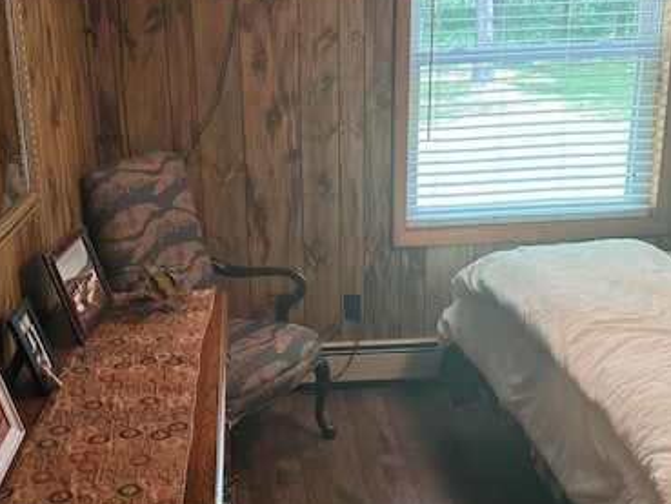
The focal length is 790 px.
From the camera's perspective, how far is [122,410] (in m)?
1.66

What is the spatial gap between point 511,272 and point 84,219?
1480mm

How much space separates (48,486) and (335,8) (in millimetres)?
2228

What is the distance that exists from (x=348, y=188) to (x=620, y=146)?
3.85 feet

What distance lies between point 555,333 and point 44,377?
1348 millimetres

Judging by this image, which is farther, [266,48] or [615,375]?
[266,48]

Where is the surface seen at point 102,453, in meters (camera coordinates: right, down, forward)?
(-0.44, 0.38, 1.49)

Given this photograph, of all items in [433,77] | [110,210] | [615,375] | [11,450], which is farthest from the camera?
[433,77]

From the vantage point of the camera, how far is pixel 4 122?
1804 mm

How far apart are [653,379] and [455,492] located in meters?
1.06

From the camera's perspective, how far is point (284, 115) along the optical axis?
3157 mm

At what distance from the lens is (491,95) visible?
10.8 ft

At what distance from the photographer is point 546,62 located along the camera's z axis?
326 cm

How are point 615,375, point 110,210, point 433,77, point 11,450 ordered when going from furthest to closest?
point 433,77
point 110,210
point 615,375
point 11,450

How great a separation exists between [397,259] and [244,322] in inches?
29.9

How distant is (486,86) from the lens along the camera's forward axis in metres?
3.27

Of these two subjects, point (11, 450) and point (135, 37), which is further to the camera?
point (135, 37)

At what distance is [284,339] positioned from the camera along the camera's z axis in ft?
9.44

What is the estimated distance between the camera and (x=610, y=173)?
346cm

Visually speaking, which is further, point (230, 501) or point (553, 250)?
point (553, 250)

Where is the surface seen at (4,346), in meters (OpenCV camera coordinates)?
(-0.75, 0.22, 1.76)

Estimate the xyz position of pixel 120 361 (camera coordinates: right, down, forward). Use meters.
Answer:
(-0.52, 0.27, 1.91)

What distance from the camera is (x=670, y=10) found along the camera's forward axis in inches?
128
